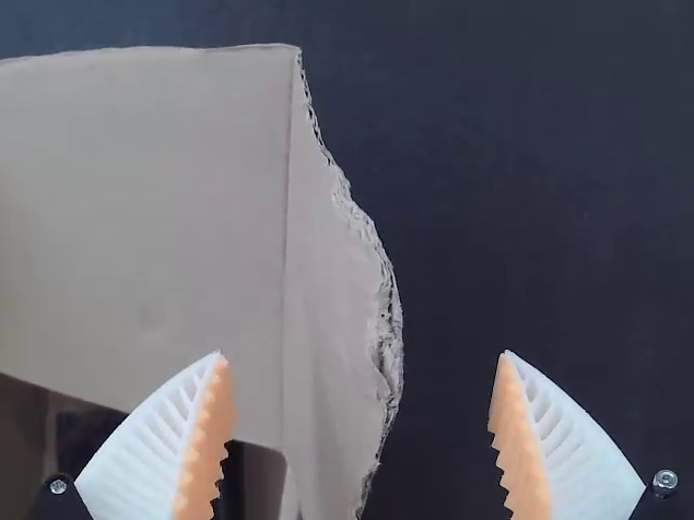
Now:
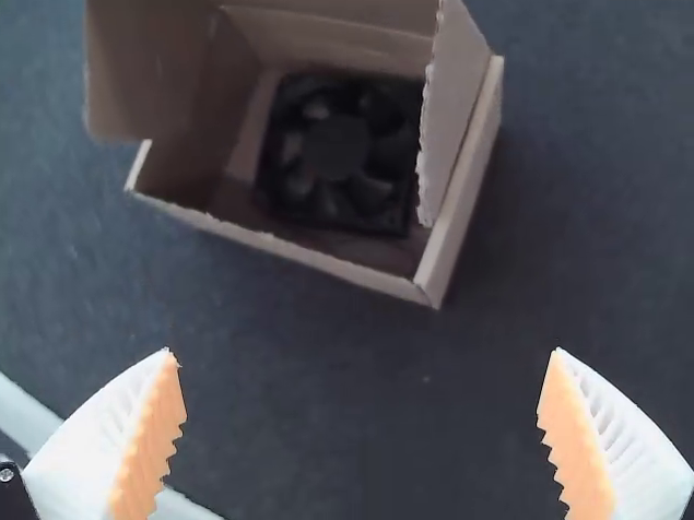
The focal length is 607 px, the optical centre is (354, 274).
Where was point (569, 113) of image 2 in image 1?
[444, 409]
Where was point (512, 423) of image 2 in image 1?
out of view
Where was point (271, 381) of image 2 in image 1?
out of view
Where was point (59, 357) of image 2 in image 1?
out of view
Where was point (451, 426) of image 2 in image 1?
out of view
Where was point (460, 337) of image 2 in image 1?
out of view
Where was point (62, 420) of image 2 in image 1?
out of view
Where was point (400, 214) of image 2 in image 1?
out of view
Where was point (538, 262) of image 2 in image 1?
out of view
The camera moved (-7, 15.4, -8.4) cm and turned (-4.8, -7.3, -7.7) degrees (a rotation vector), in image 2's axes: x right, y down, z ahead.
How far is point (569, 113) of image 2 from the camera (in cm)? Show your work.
Same point in image 1: (444, 409)
Lens distortion: too large to triangulate
Depth by eye: about 35.7 cm
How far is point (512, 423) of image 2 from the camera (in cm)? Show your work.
Same point in image 1: out of view, so can't triangulate
Depth by eye: about 33.2 cm
